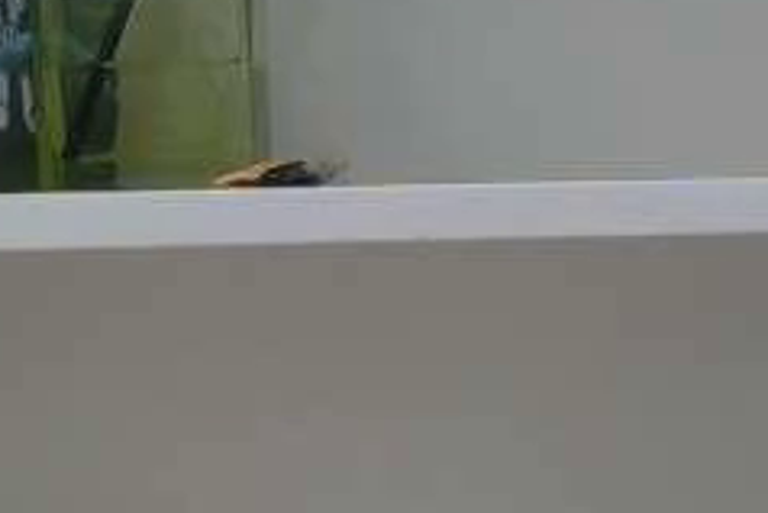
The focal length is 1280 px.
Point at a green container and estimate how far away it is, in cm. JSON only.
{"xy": [150, 46], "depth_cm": 51.6}
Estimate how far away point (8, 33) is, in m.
0.483
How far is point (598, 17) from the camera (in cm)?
65.2
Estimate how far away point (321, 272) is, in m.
0.657
